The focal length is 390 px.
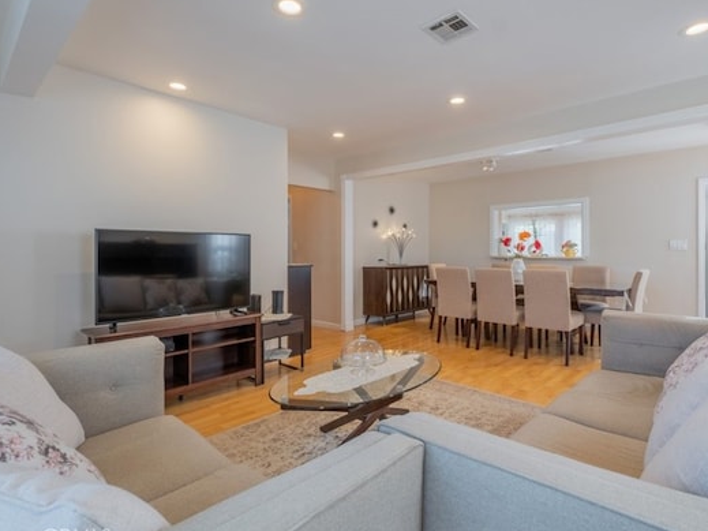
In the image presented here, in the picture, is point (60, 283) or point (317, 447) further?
point (60, 283)

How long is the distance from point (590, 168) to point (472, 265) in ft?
7.70

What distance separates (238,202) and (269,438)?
2243mm

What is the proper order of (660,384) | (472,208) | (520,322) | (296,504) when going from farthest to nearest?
(472,208), (520,322), (660,384), (296,504)

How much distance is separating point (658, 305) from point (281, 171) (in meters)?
4.95

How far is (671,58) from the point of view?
245 centimetres

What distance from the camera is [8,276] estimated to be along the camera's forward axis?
2.72 metres

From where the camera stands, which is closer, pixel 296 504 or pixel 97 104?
pixel 296 504

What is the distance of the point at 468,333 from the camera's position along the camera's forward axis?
14.8 feet

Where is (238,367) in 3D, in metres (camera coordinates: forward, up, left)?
(3.38, -0.86, 0.96)

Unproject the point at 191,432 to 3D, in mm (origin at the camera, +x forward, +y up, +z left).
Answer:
(1661, -679, 657)

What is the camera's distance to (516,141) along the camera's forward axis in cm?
370

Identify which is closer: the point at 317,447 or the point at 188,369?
the point at 317,447

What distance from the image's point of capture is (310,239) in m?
6.02

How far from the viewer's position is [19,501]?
59 centimetres

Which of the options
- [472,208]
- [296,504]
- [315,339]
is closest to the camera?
[296,504]

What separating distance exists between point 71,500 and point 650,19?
10.00 ft

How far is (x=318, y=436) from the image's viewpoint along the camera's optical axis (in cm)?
241

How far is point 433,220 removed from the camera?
7.27m

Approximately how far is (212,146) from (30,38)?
64.5 inches

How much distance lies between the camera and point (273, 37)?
7.80ft

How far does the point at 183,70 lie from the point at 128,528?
9.86 ft

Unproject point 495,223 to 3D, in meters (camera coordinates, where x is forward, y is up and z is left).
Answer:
(6.38, 0.71, -2.39)
